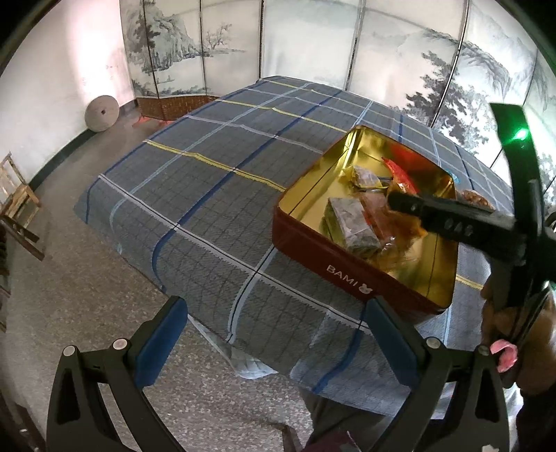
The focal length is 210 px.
The distance from the spot at (383, 266) to the checked cloth at (209, 180) is 23.0 cm.
Looking through the camera, the checked cloth at (209, 180) is about 26.0 cm away.
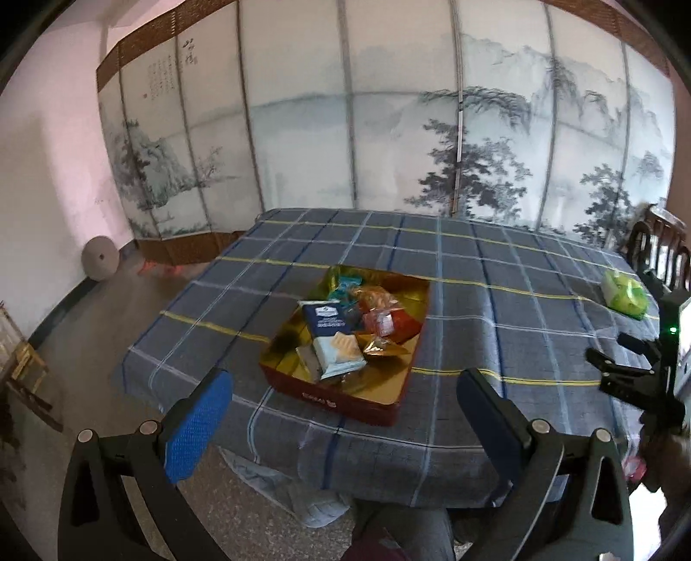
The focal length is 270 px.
The distance from the orange pack at (389, 322) to the plaid tablecloth at (475, 267) is 30.1 cm.
Looking through the camera, the orange pack at (389, 322) is about 35.6 cm away.
